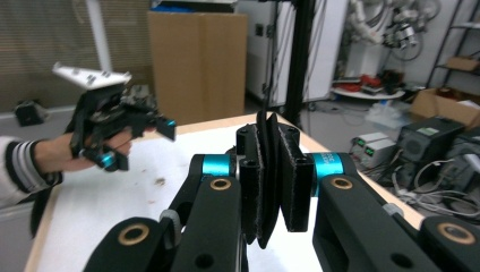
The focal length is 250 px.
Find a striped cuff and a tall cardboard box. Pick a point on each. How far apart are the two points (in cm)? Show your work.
Striped cuff: at (18, 164), depth ~ 34.1 cm
Tall cardboard box: at (195, 62), depth ~ 190.3 cm
Difference in the image plane ~ 60.2 cm
Depth difference = 190.3 - 34.1 = 156.2 cm
Total distance = sqrt(difference in the image plane**2 + depth difference**2) = sqrt(60.2**2 + 156.2**2) = 167.4 cm
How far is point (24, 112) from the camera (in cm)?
219.1
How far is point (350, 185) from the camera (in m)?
0.069
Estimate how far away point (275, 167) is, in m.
0.092
